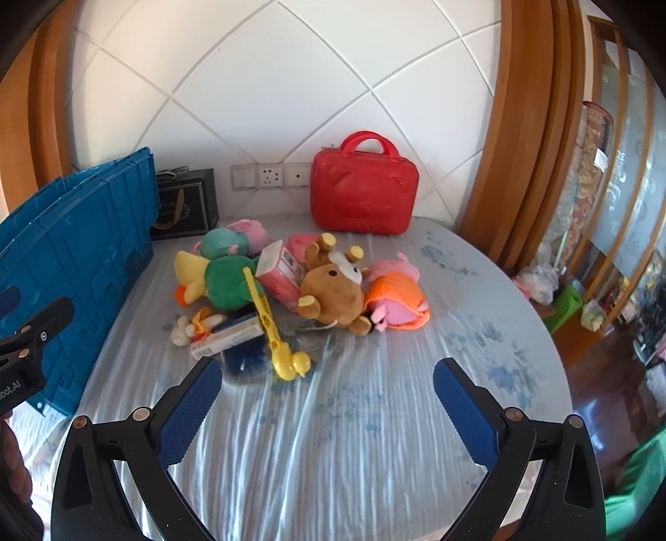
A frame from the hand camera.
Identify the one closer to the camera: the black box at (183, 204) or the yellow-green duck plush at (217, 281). the yellow-green duck plush
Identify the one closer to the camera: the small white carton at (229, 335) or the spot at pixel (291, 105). the small white carton at (229, 335)
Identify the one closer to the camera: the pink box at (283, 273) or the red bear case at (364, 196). the pink box
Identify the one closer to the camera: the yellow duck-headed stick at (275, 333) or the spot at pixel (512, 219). the yellow duck-headed stick at (275, 333)
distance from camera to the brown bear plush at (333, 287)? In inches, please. 16.3 in
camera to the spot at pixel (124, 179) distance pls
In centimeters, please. 35.4 cm
